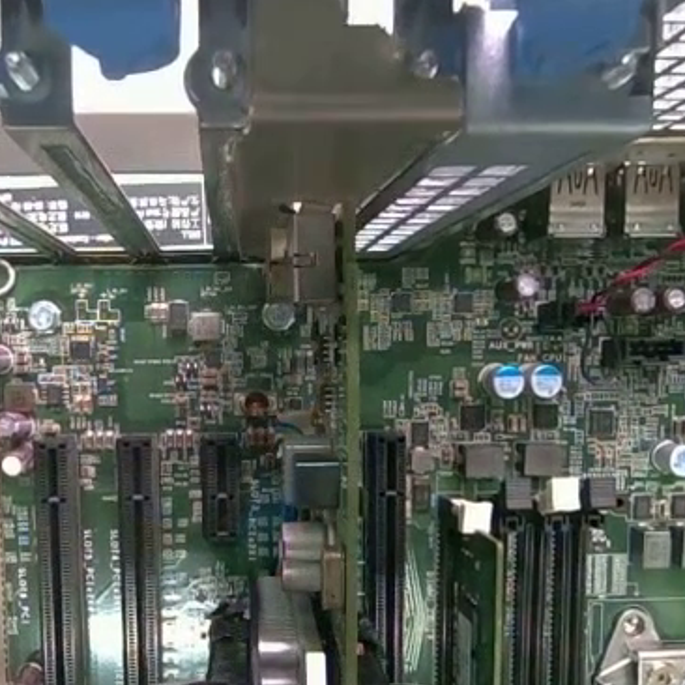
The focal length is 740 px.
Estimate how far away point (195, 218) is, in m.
0.139
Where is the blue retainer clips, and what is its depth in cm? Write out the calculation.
Position in the image: (111, 0)
Edges: (47, 15), (180, 15)
Apparent span = 180 - 47 = 133 px
True span ~ 1.2 cm
Distance from the camera = focal length * true span / apparent span = 740 * 1.2 / 133 = 6.7 cm
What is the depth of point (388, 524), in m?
0.181
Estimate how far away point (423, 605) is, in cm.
19.2
